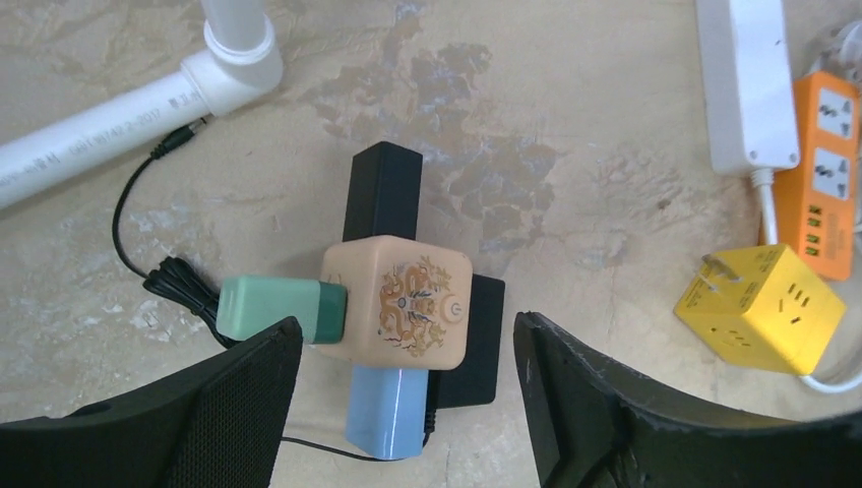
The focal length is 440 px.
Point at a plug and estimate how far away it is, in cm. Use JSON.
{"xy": [758, 305], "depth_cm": 25.7}
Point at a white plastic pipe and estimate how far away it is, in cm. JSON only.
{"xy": [235, 70], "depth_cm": 22.2}
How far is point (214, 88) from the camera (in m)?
0.23
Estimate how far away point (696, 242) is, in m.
0.32
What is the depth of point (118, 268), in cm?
23.5
